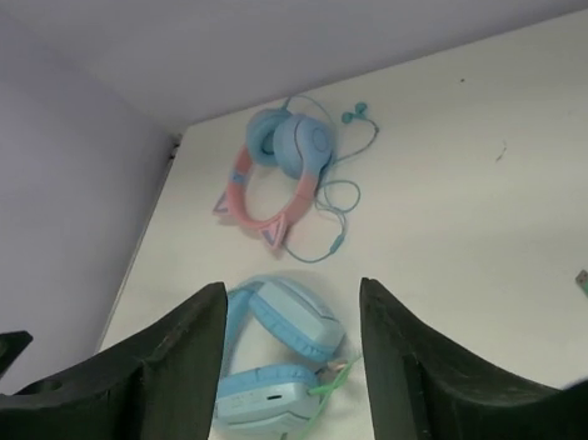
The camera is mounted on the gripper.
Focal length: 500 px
[request] How far to the left or right of where the gripper is pointing is the large light-blue headphones near <273, 398>?
A) right by 1 inch
B) left by 1 inch
[reply] B)
[request] The large light-blue headphones near <273, 398>: how far in front of the fingers, along the direction the hand points?
A) 5 inches
B) 3 inches
C) 4 inches
[reply] C)
